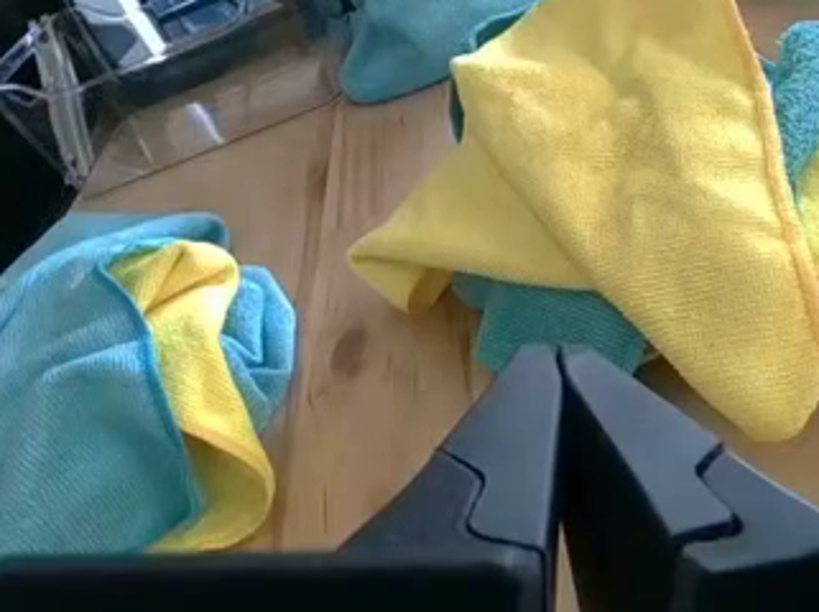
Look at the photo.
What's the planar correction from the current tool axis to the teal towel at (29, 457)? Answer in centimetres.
left 17 cm and down 12 cm
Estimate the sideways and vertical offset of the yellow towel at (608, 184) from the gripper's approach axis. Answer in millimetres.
right 31 mm and down 28 mm
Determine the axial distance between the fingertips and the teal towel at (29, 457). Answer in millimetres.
146 mm
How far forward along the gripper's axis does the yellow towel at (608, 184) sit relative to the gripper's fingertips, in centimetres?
18 cm
